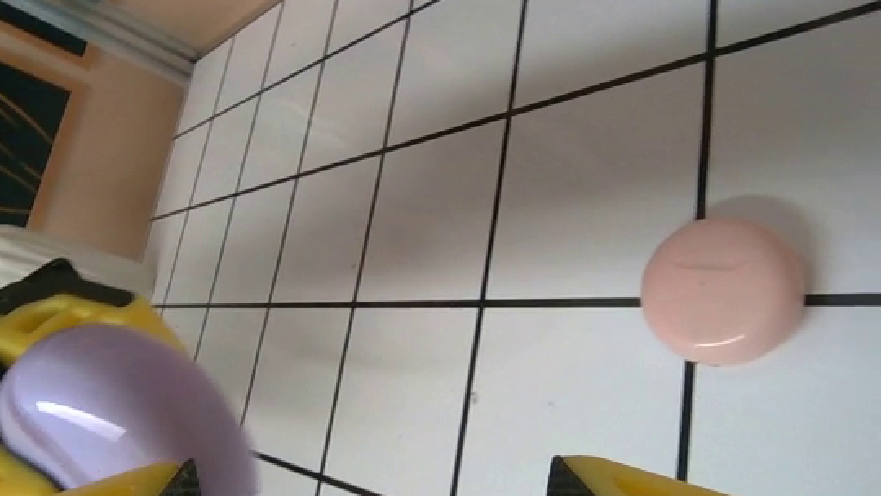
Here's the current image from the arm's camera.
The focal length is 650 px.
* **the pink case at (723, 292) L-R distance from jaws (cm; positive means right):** +11.3
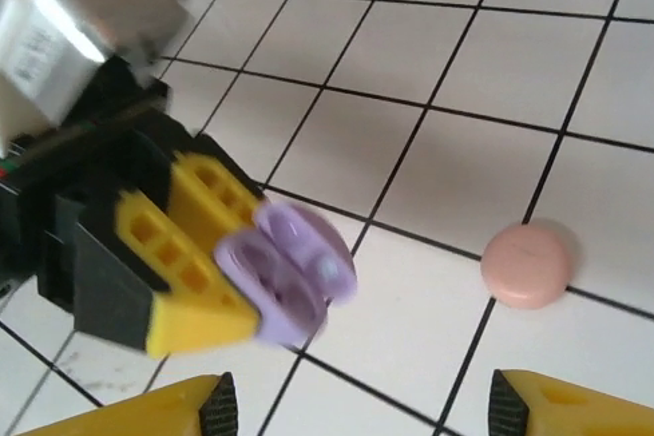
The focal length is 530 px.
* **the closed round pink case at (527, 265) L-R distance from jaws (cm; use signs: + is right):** +9.6
